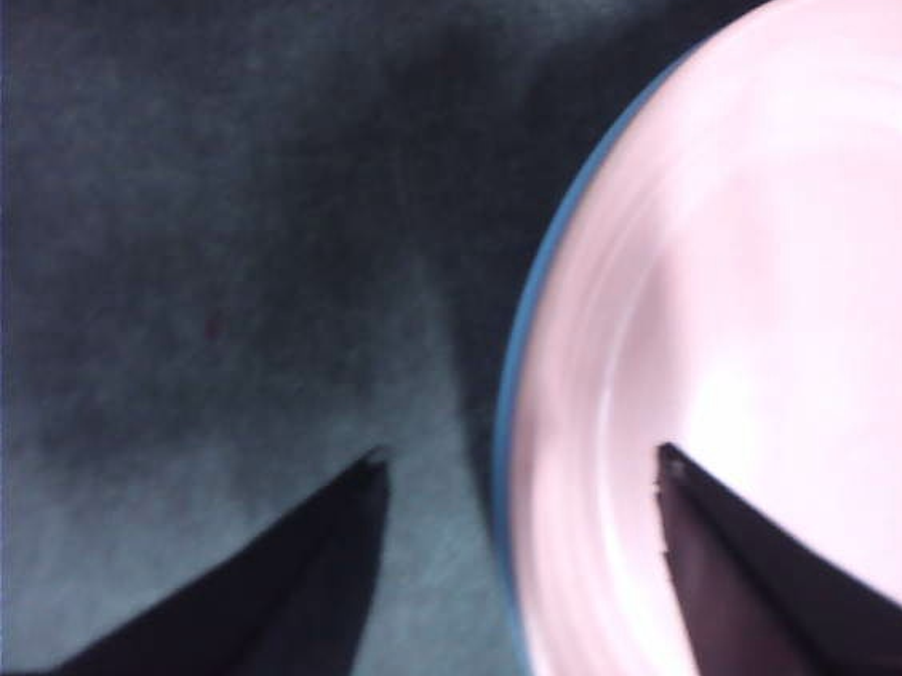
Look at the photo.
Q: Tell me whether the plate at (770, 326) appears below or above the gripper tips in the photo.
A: Above.
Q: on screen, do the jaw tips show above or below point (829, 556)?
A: Above.
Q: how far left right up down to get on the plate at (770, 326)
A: Right 0.058 m; up 0.002 m.
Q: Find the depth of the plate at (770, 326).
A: 0.175 m.
